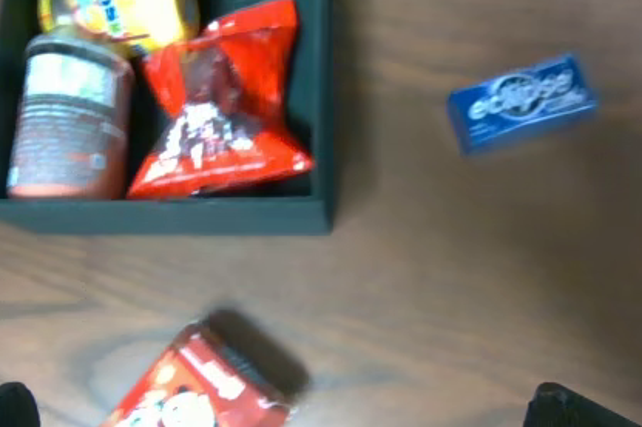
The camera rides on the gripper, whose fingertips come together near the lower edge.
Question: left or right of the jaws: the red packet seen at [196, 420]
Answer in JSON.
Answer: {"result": "left"}

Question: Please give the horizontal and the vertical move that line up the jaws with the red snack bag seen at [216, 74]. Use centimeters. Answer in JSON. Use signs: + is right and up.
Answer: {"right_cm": -3.8, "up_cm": 3.7}

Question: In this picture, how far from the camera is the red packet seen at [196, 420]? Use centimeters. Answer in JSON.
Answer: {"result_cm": 26.4}

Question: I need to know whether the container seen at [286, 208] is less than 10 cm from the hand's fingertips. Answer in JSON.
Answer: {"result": false}

